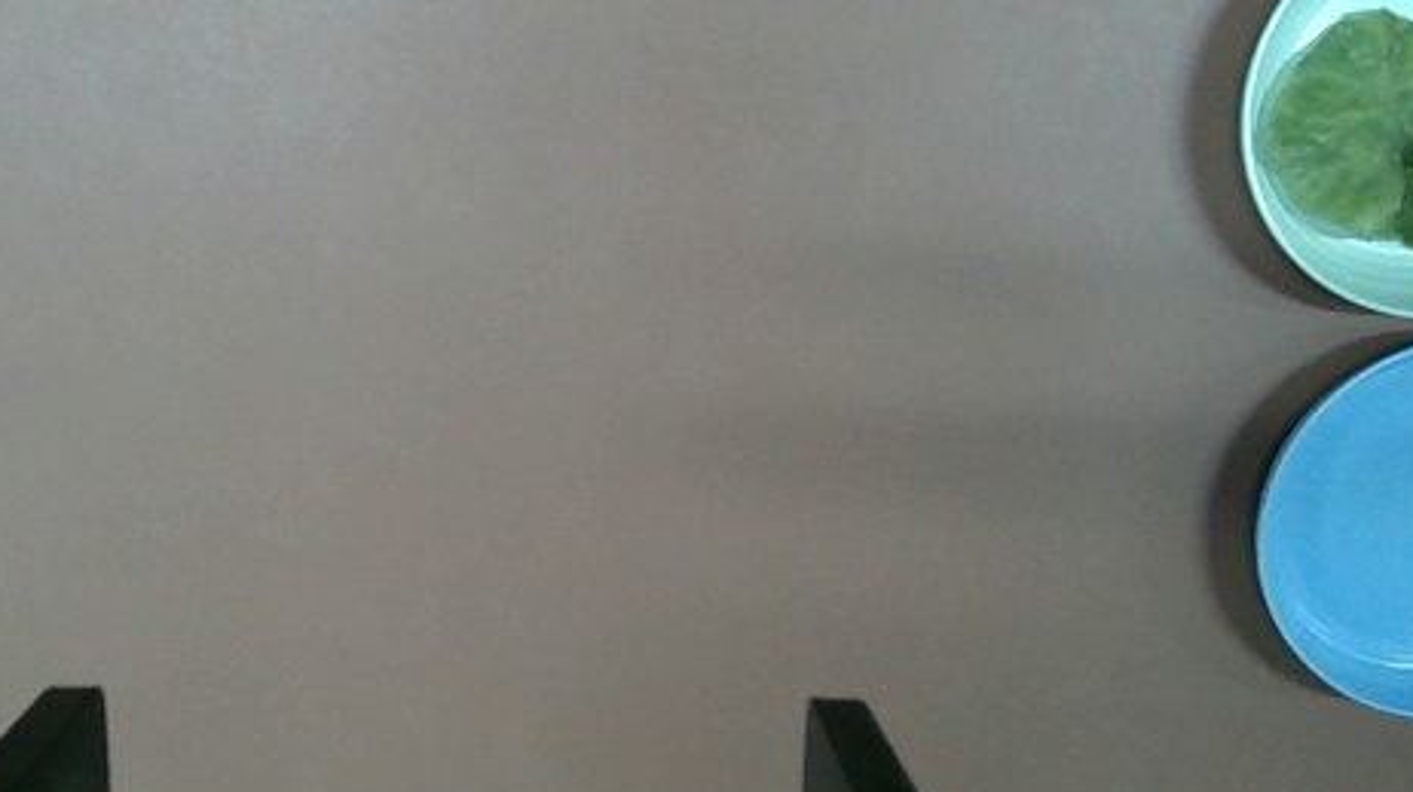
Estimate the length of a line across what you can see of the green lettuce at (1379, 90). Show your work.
Physical size ≈ 11.0 cm
Edge pixels: (1379, 10), (1379, 240)
Apparent size = 240 - 10 = 230 px
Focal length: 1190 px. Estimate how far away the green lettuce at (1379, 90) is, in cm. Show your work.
Depth = focal length * physical size / apparent size = 1190 * 11.0 / 230 = 56.9 cm
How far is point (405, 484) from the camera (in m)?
0.62
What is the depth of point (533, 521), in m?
0.62
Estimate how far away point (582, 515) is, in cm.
61.6
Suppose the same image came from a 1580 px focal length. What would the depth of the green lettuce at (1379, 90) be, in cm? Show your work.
Depth = focal length * physical size / apparent size = 1580 * 11.0 / 230 = 75.6 cm
